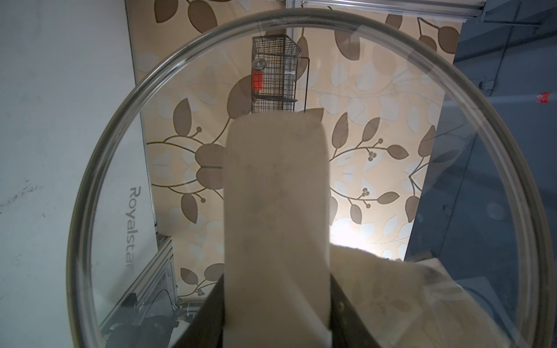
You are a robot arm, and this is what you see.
estimated 3D distance, the surface at x=115, y=26 to the surface at x=108, y=34: 3.6 centimetres
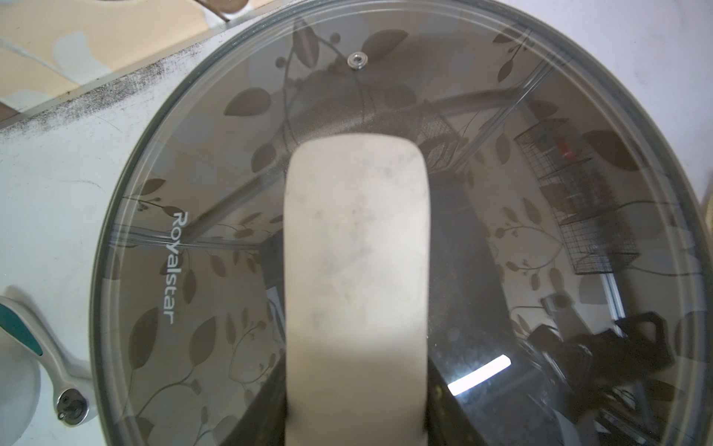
estimated 3D distance, the surface at x=119, y=263 to the surface at x=111, y=331: 3.3 centimetres
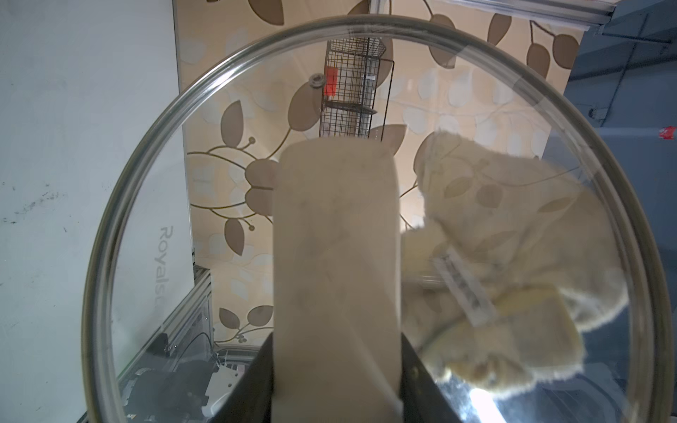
estimated 3D distance, the surface at x=57, y=84 to the surface at x=335, y=238: 41.0 centimetres
